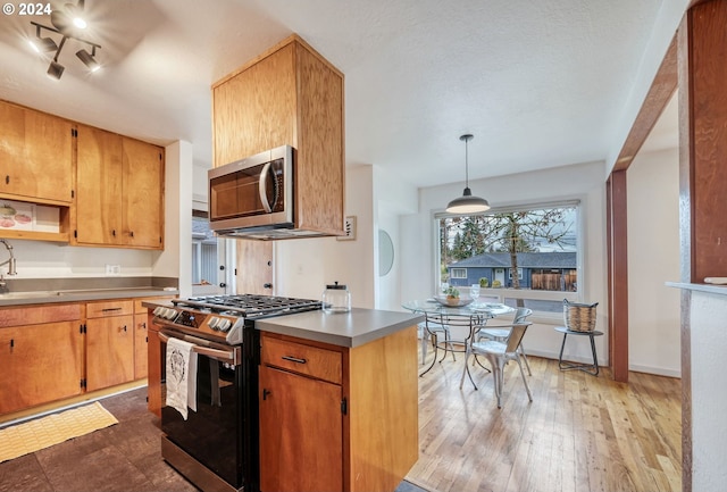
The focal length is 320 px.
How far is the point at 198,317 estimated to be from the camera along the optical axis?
172 centimetres

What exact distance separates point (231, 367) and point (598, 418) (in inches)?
106

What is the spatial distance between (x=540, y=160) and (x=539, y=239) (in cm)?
105

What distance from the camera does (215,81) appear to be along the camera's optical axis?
7.24 feet

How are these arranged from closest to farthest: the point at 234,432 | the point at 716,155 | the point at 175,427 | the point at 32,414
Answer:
the point at 716,155
the point at 234,432
the point at 175,427
the point at 32,414

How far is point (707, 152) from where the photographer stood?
3.67 ft

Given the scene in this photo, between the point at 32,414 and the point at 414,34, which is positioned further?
the point at 32,414

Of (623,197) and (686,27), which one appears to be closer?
(686,27)

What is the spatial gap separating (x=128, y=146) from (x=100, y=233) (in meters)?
0.90

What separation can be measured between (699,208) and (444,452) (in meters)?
1.81

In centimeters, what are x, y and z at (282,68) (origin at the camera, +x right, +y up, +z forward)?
(-46, 100, 183)

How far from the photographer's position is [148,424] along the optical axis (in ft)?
7.72

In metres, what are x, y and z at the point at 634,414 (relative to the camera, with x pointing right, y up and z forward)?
(2.11, -1.31, 2.53)

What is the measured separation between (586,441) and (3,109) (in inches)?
190

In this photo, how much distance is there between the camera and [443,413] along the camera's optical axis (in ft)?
8.39

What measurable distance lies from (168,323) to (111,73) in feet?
5.43

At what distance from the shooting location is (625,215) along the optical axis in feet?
10.5

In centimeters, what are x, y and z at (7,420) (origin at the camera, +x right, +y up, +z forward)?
(-257, -126, 234)

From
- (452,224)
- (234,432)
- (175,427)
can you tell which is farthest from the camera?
(452,224)

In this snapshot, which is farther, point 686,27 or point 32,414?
point 32,414

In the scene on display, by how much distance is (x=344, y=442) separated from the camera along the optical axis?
1.27m

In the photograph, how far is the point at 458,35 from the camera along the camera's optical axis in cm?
174

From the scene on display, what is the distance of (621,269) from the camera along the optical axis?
3188 mm
